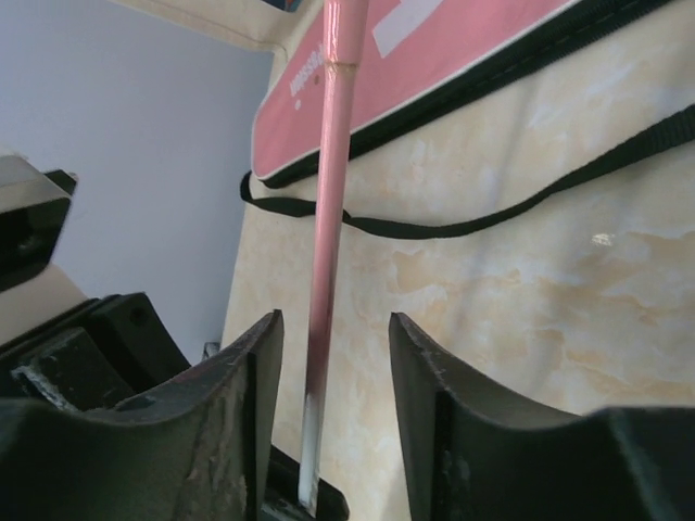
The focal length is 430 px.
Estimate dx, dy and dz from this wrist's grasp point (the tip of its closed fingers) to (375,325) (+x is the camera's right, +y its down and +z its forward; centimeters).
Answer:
(2.4, 2.5, 16.4)

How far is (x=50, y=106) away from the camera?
18.00 inches

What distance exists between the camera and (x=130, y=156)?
1.687 feet

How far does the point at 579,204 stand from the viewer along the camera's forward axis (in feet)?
0.64

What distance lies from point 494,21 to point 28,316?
0.25 m

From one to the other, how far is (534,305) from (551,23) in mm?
134

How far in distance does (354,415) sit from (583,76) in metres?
0.26

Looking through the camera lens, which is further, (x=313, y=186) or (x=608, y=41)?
(x=313, y=186)

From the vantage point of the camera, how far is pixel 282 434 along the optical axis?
425mm

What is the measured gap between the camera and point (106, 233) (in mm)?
529

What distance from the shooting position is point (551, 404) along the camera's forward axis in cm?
19.9

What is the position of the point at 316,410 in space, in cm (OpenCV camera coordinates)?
(-1.0, 4.6, 13.3)

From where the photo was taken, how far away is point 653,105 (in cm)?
17.1

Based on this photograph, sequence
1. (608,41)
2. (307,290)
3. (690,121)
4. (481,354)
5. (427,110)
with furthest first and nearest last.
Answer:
(307,290), (427,110), (481,354), (608,41), (690,121)

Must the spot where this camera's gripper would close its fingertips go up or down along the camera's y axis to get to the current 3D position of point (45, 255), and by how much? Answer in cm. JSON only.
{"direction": "up", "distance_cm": 2.3}

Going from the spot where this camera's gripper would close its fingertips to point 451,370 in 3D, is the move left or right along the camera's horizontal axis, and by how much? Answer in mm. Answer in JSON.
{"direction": "right", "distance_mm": 26}

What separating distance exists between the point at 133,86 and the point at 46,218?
42.2cm

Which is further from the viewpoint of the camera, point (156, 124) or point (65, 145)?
point (156, 124)

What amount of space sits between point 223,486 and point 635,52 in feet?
0.72

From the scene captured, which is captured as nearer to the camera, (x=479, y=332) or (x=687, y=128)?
(x=687, y=128)

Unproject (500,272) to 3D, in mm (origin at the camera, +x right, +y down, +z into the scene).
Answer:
(82, 5, 227)

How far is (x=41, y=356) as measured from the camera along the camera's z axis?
0.13 metres

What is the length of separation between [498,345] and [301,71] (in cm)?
31.1

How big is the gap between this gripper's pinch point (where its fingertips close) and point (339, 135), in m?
0.07

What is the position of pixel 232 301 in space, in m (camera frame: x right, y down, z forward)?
(-0.154, 0.050, 0.571)

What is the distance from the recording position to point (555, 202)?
20.4 cm

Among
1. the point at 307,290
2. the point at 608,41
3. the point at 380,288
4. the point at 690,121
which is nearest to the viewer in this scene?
the point at 690,121
